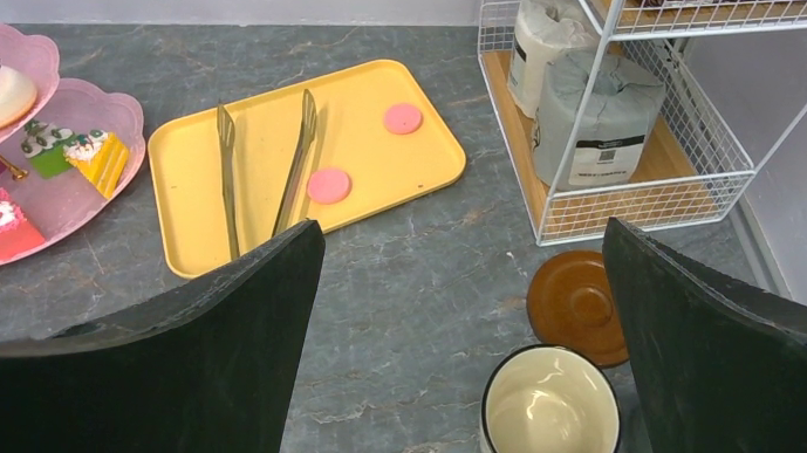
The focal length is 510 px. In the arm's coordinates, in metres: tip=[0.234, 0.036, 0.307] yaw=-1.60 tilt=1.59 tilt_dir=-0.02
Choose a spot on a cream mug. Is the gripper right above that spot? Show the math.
Cream mug: at (548, 400)
Going straight down, the gripper lands: below the picture
Gap right in the picture ~ 0.069 m
Gap up in the picture ~ 0.035 m
Picture right, in the arm's axes = (cos(yaw), sin(yaw)) = (cos(-1.60), sin(-1.60)) = (-0.029, -1.000)
Picture up, in the arm's axes = (-sin(yaw), cos(yaw)) = (1.000, -0.029)
Move = gap right * picture right + gap up * picture up = 0.069 * (-0.029, -1.000) + 0.035 * (1.000, -0.029) = (0.033, -0.070) m
Target = tip + move = (0.234, 0.036) + (0.033, -0.070) = (0.267, -0.034) m
Length of the move = sqrt(0.033**2 + (-0.070)**2) = 0.077 m
Lined up (within 0.02 m)? 0.077 >= 0.02, so no
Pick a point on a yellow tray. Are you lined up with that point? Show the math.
Yellow tray: at (399, 166)
Going straight down, the gripper lands: below the picture
Gap right in the picture ~ -0.067 m
Gap up in the picture ~ 0.279 m
Picture right, in the arm's axes = (cos(yaw), sin(yaw)) = (cos(-1.60), sin(-1.60)) = (-0.029, -1.000)
Picture up, in the arm's axes = (-sin(yaw), cos(yaw)) = (1.000, -0.029)
Move = gap right * picture right + gap up * picture up = -0.067 * (-0.029, -1.000) + 0.279 * (1.000, -0.029) = (0.281, 0.059) m
Target = tip + move = (0.234, 0.036) + (0.281, 0.059) = (0.515, 0.095) m
Length of the move = sqrt(0.281**2 + 0.059**2) = 0.287 m
Lined up (within 0.02 m)? 0.287 >= 0.02, so no
